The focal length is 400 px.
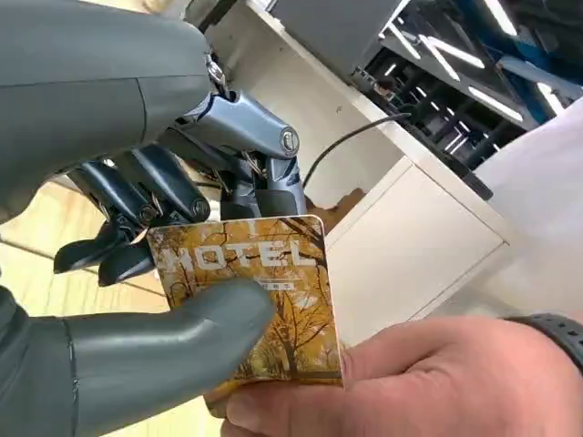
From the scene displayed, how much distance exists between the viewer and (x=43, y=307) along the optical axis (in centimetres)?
26.7

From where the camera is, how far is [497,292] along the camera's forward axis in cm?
49.4

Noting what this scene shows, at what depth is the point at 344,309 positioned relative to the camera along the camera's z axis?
453 millimetres

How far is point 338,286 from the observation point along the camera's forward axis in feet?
1.399
